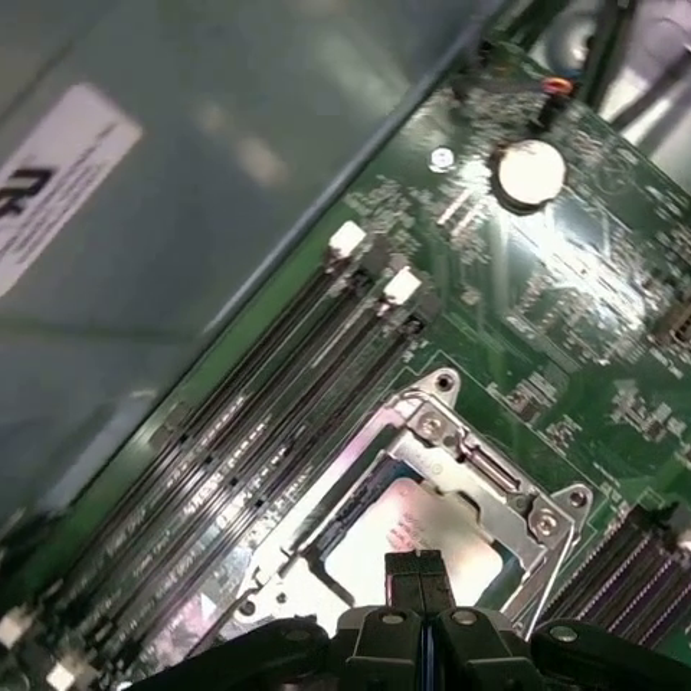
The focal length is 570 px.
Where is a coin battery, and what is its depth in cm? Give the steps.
Position in the image: (530, 172)
Edges: (491, 188), (565, 164)
Size in pixels = sqrt((565 - 491)**2 + (188 - 164)**2) = 78 px
True size ~ 2.3 cm
Depth = focal length * true size / size in pixels = 570 * 2.3 / 78 = 16.8 cm
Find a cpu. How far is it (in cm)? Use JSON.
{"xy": [400, 520], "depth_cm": 17.1}
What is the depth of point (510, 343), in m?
0.179
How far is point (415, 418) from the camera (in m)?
0.173
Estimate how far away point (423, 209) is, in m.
0.179
